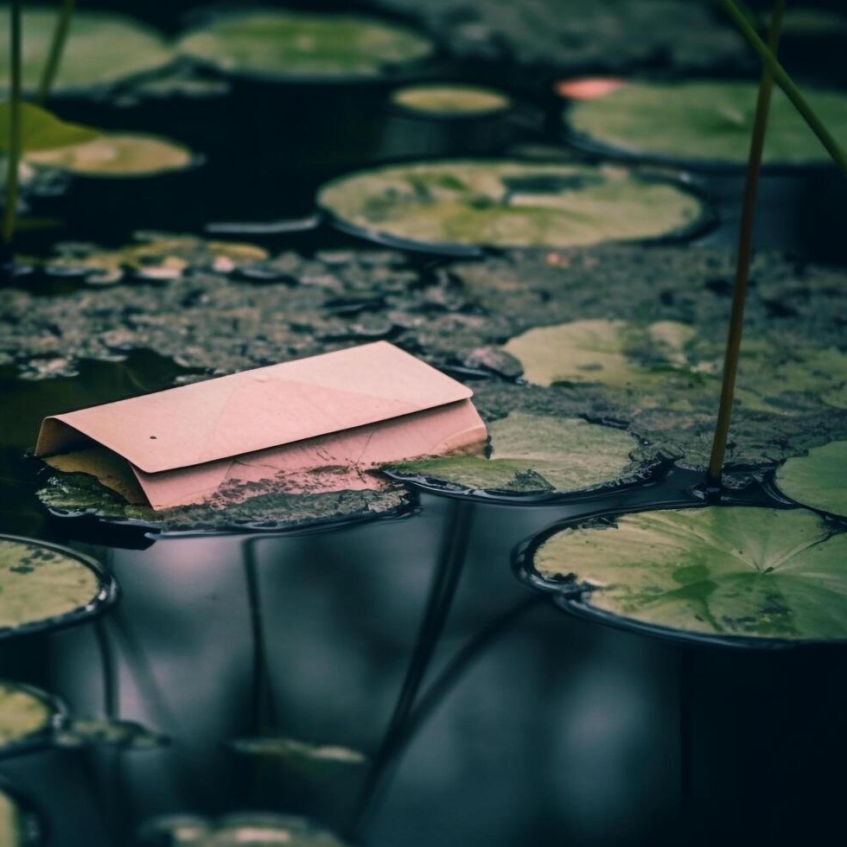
| the pink paper envelope near (270, 426) size along longest axis | 198 mm |
| the round green lily pad near (506, 205) longest dimension | 233 mm |
| farther from lens, the pink paper envelope near (270, 426) or the round green lily pad near (506, 205) | the round green lily pad |
